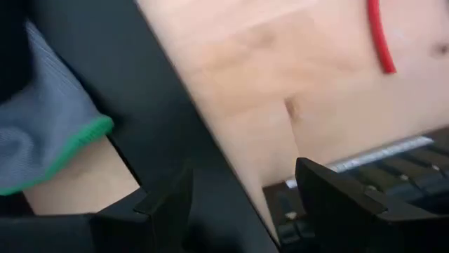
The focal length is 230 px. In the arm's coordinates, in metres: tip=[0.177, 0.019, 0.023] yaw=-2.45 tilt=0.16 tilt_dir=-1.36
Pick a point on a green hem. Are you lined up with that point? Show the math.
Green hem: at (99, 127)
Where the gripper would land: (238, 148)
Error right in the image ~ -0.076 m
Error up in the image ~ 0.018 m
Image right, in the arm's axes = (cos(yaw), sin(yaw)) = (cos(-2.45), sin(-2.45)) = (-0.770, -0.638)
Image up, in the arm's axes = (-sin(yaw), cos(yaw)) = (0.638, -0.770)
Move = error right * image right + error up * image up = -0.076 * (-0.770, -0.638) + 0.018 * (0.638, -0.770) = (0.070, 0.035) m
New position = tip + move = (0.177, 0.019) + (0.070, 0.035) = (0.247, 0.054) m
Length of the move = sqrt(0.070**2 + 0.035**2) = 0.078 m
Lined up (within 0.02 m)? 0.078 >= 0.02, so no
